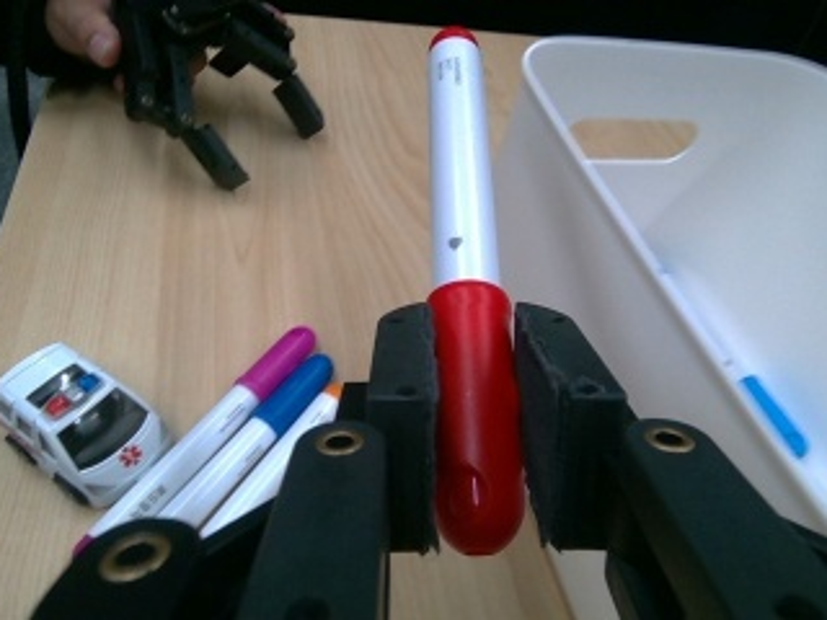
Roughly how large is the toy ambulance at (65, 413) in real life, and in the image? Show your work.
Actual size ~ 6.1 cm
Opposite edges: (14, 370), (138, 475)
Apparent size = sqrt((138 - 14)**2 + (475 - 370)**2) = 162 px
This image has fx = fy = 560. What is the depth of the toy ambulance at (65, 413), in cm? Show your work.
Distance from the camera = focal length * actual size / apparent size = 560 * 6.1 / 162 = 21.1 cm
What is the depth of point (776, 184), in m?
0.299
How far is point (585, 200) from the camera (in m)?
0.177
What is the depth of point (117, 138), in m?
0.365
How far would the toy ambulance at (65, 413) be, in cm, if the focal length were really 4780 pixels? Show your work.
Distance from the camera = focal length * actual size / apparent size = 4780 * 6.1 / 162 = 180.0 cm
